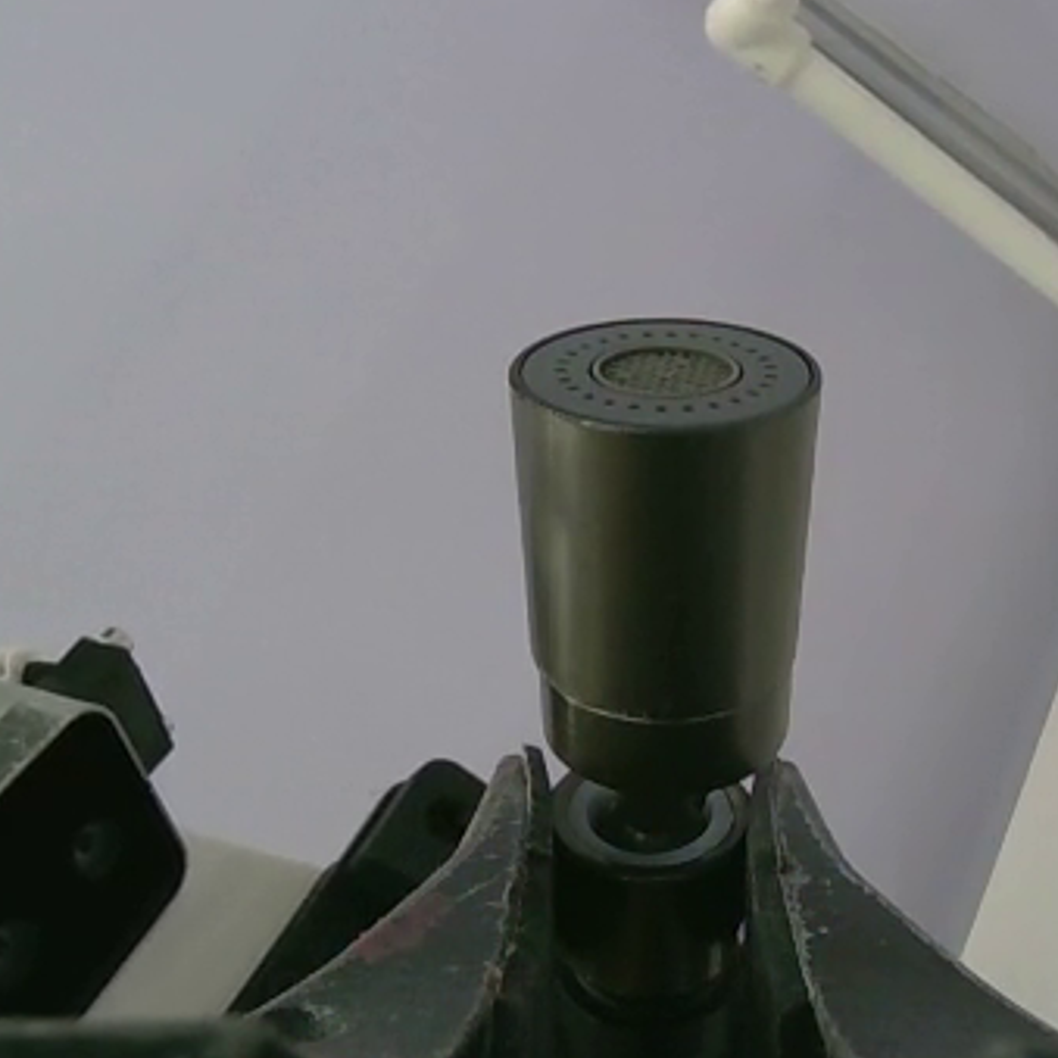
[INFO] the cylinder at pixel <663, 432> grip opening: 0.026 m
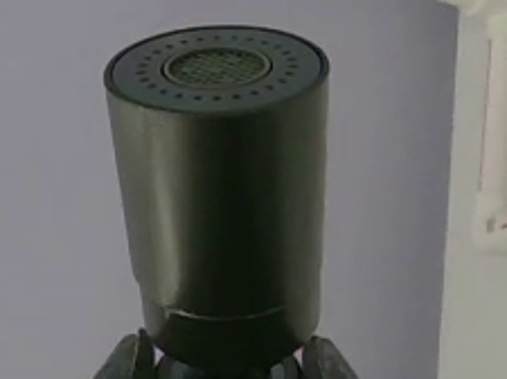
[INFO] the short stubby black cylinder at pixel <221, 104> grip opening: 0.025 m
